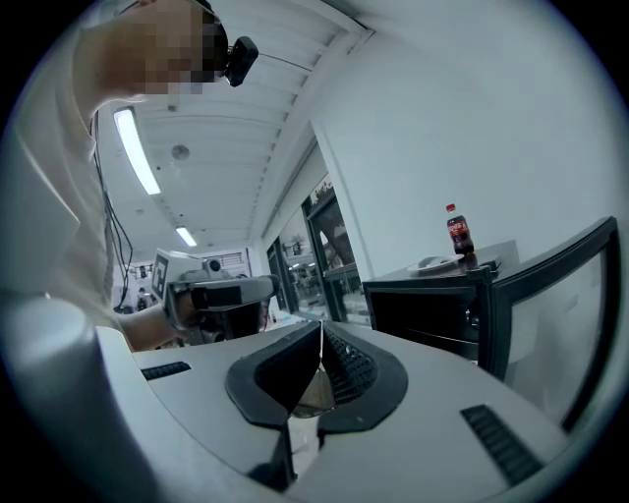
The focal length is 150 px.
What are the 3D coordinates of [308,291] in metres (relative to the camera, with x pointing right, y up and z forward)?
(-0.214, -0.629, 2.318)

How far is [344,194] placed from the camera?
37.71 inches

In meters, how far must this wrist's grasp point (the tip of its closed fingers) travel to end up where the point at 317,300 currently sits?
2.107

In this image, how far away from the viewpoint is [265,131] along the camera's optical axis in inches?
57.76

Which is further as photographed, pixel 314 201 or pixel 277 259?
pixel 277 259

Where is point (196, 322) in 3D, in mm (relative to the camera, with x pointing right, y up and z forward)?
(-154, -87, 140)

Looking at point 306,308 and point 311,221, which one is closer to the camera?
point 311,221

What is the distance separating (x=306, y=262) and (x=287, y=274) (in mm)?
971

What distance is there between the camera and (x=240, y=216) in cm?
321.4

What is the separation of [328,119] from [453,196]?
1.099m

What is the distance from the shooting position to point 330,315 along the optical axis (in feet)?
5.709

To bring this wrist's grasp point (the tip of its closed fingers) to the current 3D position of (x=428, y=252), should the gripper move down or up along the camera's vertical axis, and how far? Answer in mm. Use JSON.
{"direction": "up", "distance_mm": 49}

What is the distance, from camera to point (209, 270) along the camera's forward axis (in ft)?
0.612

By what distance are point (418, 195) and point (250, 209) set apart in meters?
3.323

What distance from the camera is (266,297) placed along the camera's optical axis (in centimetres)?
14.6

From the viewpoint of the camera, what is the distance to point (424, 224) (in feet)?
1.929

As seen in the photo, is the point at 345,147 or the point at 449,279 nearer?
the point at 449,279

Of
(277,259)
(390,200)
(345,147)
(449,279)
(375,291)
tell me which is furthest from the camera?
(277,259)

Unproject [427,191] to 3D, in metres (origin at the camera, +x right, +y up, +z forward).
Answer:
(0.465, 0.269, 0.548)

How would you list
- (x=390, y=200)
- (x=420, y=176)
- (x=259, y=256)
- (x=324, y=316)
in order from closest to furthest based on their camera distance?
(x=420, y=176) < (x=390, y=200) < (x=324, y=316) < (x=259, y=256)

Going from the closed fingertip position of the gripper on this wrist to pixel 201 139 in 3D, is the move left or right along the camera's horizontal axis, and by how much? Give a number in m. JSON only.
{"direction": "left", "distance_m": 1.369}

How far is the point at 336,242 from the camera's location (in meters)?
1.592

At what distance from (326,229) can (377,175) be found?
1000 millimetres

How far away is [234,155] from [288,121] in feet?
2.841

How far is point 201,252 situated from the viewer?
3.502m

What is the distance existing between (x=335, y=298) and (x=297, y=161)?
71.93 inches

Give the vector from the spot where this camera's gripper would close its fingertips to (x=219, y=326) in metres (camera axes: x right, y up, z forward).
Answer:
(-0.123, -0.043, 0.050)
